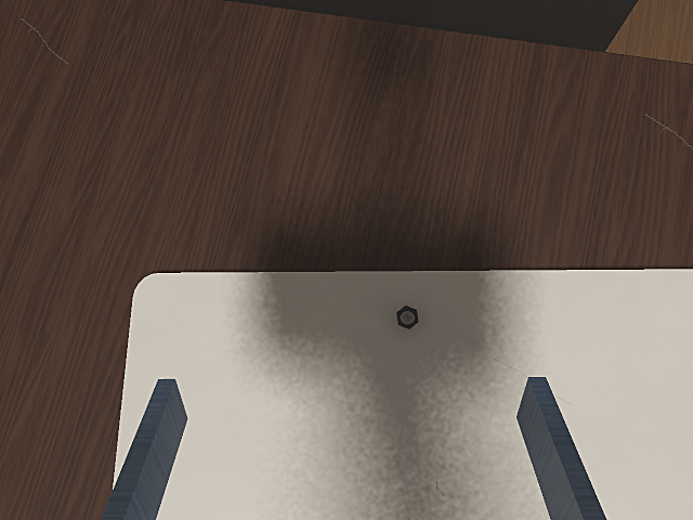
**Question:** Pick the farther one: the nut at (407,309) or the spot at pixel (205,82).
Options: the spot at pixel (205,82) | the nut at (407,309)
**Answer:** the spot at pixel (205,82)

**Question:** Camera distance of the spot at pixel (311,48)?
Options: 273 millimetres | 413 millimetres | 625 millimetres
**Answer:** 273 millimetres

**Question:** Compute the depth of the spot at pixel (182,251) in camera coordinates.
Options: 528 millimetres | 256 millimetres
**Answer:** 256 millimetres

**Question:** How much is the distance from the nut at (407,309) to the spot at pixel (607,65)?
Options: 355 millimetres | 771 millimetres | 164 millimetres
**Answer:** 164 millimetres

